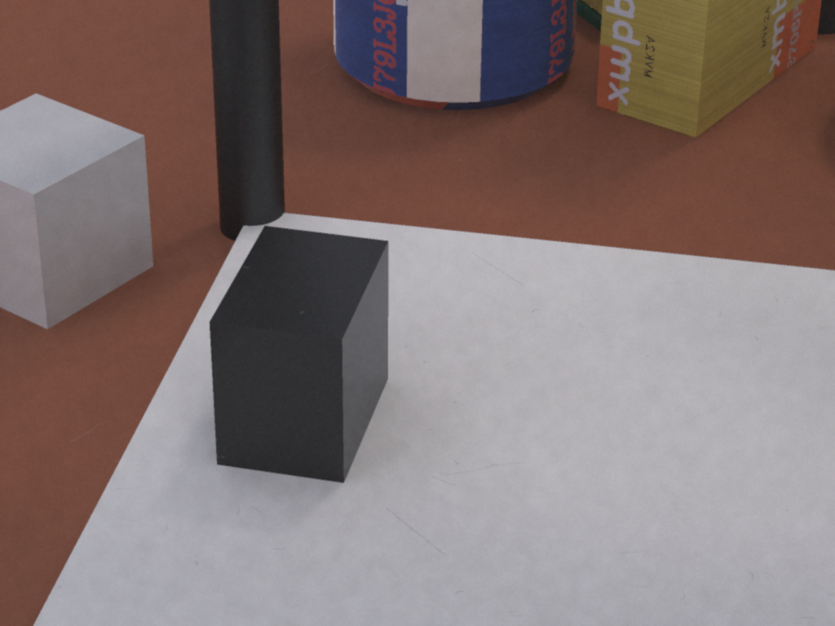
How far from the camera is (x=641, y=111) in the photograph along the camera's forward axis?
721 mm

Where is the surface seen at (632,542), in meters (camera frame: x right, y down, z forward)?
(0.053, 0.057, 0.518)

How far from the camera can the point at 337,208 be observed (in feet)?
2.199

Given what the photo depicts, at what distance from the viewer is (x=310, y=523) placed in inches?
20.58

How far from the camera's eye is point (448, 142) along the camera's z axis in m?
0.709

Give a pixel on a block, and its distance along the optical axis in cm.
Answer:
(300, 353), 51.8 cm

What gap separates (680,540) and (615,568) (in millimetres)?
21

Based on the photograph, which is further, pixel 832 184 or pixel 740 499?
pixel 832 184

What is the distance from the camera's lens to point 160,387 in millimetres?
573

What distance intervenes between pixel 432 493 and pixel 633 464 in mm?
54

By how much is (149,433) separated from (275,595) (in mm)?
76

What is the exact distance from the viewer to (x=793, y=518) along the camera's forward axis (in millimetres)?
526

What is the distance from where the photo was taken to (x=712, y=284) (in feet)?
2.037

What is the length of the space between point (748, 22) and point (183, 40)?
0.686 ft

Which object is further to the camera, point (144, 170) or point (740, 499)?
point (144, 170)

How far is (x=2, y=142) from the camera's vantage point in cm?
61.0

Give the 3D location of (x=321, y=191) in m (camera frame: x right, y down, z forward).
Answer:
(-0.031, -0.039, 0.679)

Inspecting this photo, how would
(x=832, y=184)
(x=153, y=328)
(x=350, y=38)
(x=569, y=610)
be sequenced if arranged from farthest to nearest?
(x=350, y=38), (x=832, y=184), (x=153, y=328), (x=569, y=610)
